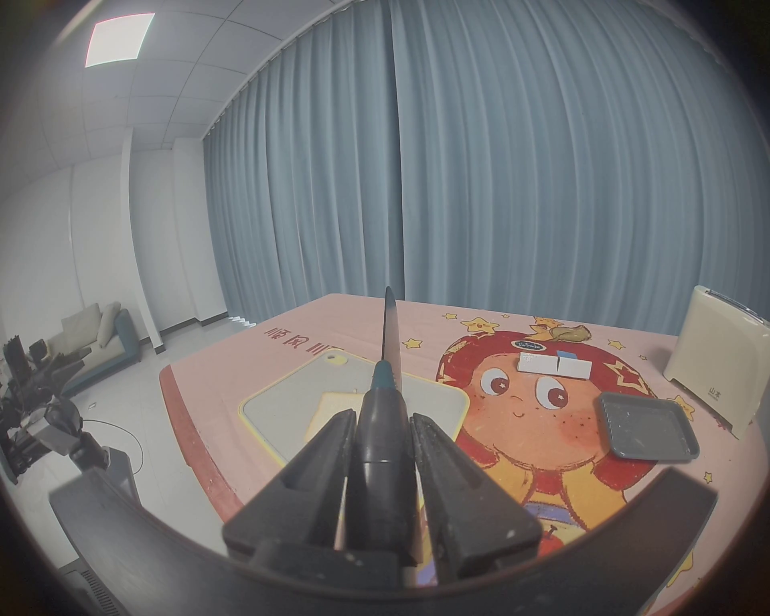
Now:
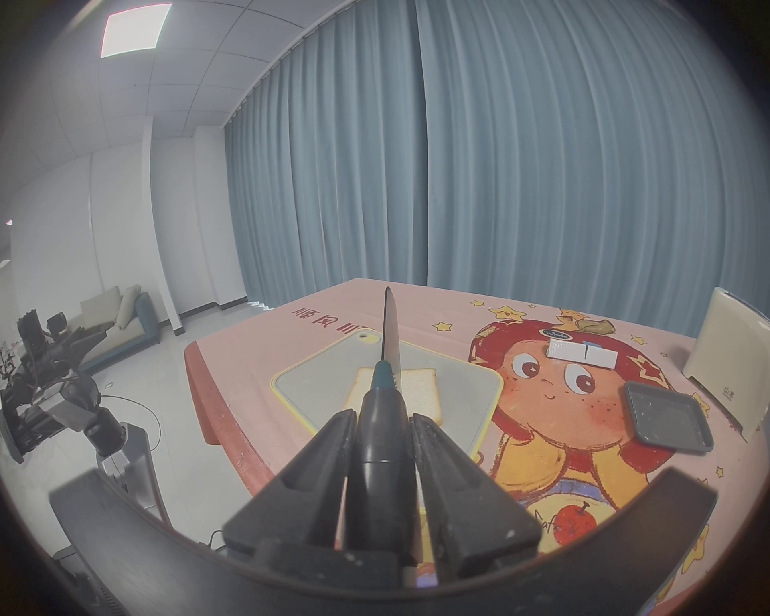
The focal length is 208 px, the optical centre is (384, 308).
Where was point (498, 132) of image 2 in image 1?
[471, 142]
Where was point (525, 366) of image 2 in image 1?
[494, 382]
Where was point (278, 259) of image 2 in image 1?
[257, 273]
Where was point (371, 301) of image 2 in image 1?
[342, 318]
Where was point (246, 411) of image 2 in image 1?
[215, 438]
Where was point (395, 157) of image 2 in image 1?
[369, 170]
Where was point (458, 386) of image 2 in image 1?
[423, 407]
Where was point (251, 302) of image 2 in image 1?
[231, 317]
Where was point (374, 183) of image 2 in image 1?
[350, 196]
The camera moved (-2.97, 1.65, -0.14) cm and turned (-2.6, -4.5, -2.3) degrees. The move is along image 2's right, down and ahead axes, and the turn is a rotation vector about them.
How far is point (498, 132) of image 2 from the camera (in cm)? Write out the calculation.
In image 1: (471, 142)
Lens distortion: too large to triangulate
Depth ≈ 70.3 cm
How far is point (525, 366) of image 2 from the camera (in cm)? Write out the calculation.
In image 1: (494, 382)
Lens distortion: too large to triangulate
Depth ≈ 25.8 cm
